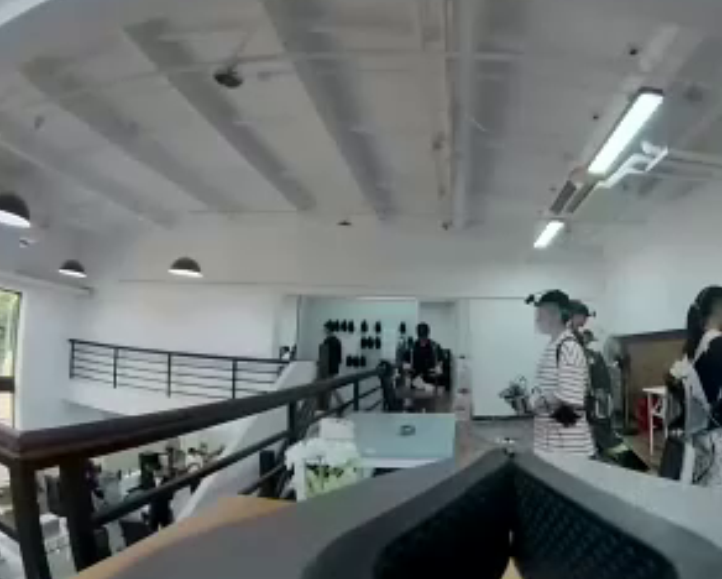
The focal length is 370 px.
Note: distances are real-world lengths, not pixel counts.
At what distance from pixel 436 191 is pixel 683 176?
11.660ft

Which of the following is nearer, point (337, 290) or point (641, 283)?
point (641, 283)

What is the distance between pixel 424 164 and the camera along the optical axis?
4777mm

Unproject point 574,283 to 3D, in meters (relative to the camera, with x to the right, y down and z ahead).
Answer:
(3.707, -0.087, 5.804)

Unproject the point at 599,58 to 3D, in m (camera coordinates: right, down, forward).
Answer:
(1.709, -1.838, 2.161)

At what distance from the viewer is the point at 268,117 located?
167.71 inches

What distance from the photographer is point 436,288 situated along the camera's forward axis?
20.789 ft

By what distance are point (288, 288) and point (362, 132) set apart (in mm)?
3437

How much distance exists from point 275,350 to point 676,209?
22.021 feet

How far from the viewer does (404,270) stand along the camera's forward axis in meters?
6.521

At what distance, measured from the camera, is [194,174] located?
5982mm

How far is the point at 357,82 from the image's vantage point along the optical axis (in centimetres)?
340.9

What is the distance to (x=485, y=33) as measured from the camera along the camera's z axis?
92.04 inches

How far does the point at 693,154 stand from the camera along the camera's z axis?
2128 mm

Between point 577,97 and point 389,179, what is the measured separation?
305.7 centimetres

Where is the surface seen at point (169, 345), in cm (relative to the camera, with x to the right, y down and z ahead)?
(-361.3, 102.6, 718.5)

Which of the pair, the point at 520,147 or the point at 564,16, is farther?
the point at 520,147

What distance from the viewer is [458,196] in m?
4.904

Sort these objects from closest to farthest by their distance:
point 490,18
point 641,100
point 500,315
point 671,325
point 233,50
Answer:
point 641,100 → point 490,18 → point 233,50 → point 671,325 → point 500,315

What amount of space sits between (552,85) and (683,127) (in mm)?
1330

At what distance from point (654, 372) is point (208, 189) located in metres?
7.686

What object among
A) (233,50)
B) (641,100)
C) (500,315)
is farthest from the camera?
(500,315)

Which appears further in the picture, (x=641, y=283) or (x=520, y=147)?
(x=641, y=283)
